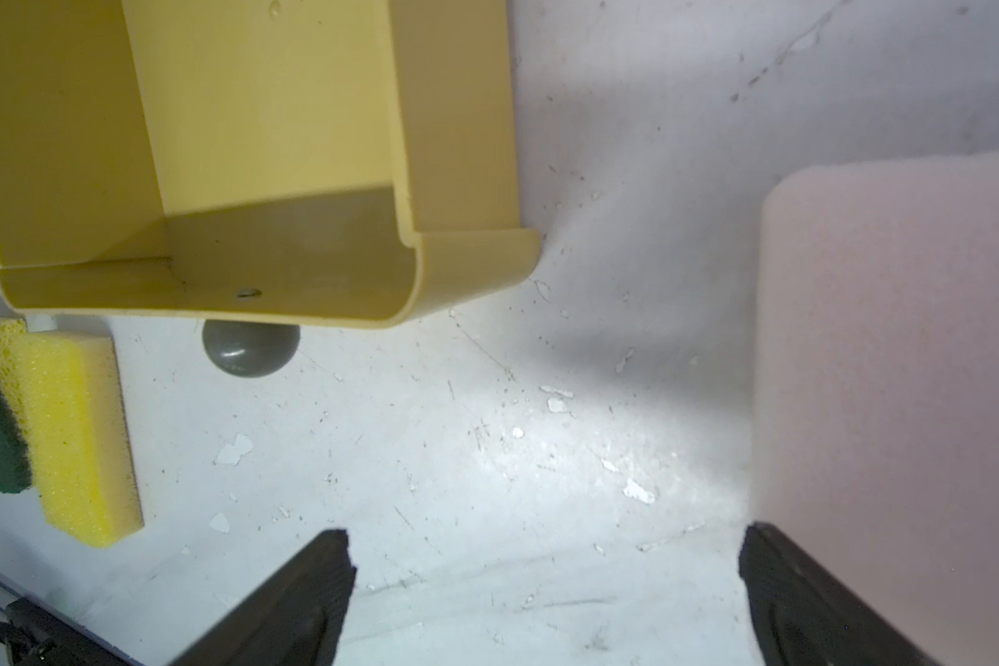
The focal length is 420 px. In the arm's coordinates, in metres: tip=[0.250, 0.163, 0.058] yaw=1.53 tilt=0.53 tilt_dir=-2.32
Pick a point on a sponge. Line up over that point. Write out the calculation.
Sponge: pixel (81, 460)
Spot straight below the gripper: (603, 458)
Offset right in the picture: about -0.302 m
Offset up in the picture: about -0.051 m
Picture right, in the arm's axes = (cos(yaw), sin(yaw)) = (cos(1.53), sin(1.53)) = (0.041, 0.999)
Picture up, in the arm's axes = (-sin(yaw), cos(yaw)) = (-0.999, 0.041)
Move = offset right * picture right + offset up * picture up = -0.302 * (0.041, 0.999) + (-0.051) * (-0.999, 0.041) = (0.039, -0.304) m
Target = tip + move = (0.250, 0.163) + (0.039, -0.304) = (0.289, -0.141) m
Distance to move = sqrt(0.039^2 + (-0.304)^2) = 0.306 m
Lined up already (within 0.02 m)? 0.306 >= 0.02, so no
